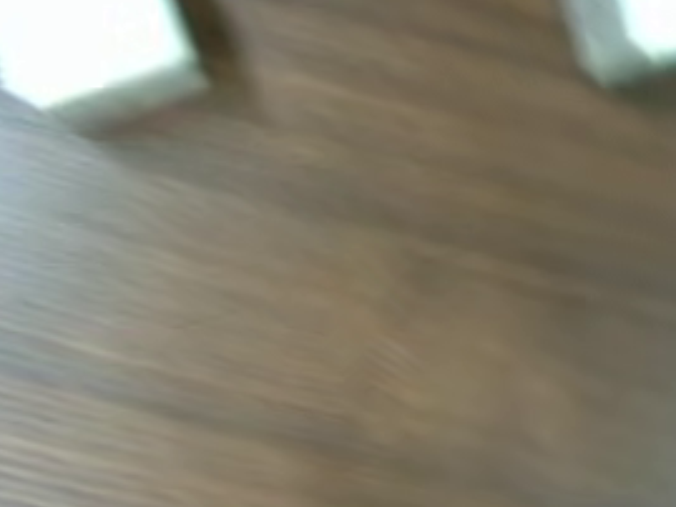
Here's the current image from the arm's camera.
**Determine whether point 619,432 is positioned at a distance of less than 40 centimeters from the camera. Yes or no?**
yes

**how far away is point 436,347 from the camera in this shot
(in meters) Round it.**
0.19 meters

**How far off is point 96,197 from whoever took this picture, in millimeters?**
185 millimeters

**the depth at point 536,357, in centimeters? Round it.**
19 centimeters

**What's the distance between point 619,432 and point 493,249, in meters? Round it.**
0.05 meters

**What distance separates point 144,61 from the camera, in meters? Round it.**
0.16 meters

